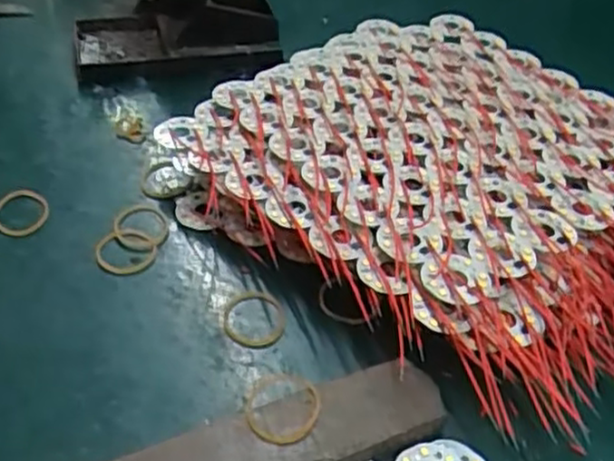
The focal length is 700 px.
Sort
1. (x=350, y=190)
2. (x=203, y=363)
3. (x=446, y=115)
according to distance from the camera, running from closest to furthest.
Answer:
(x=203, y=363), (x=350, y=190), (x=446, y=115)

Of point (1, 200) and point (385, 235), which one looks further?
point (1, 200)

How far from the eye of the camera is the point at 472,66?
475mm

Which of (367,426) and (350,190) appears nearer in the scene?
(367,426)

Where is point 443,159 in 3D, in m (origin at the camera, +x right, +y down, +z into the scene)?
(0.075, -0.040, 0.392)

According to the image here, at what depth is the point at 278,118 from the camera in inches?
16.09

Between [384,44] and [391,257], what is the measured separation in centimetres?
21.3

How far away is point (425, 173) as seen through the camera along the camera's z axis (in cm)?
38.3

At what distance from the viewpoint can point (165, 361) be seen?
1.077ft

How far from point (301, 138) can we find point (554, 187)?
140 mm

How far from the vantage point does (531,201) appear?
37.1cm

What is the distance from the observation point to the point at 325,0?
650 millimetres

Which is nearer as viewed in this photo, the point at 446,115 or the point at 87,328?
the point at 87,328

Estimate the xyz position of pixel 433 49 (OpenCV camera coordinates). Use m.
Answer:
(0.088, -0.126, 0.490)

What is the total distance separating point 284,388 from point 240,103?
0.183m

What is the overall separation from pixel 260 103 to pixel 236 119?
0.93 inches

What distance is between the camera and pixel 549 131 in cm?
42.1

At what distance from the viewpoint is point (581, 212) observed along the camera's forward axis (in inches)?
14.43

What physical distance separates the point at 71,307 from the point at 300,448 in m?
0.139

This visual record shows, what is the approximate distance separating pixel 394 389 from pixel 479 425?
4.3cm

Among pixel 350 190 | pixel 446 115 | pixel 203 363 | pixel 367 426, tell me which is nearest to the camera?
pixel 367 426

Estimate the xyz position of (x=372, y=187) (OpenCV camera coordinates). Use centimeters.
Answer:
(3.4, -2.3, 37.0)

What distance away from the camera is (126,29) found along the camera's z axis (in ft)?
1.739
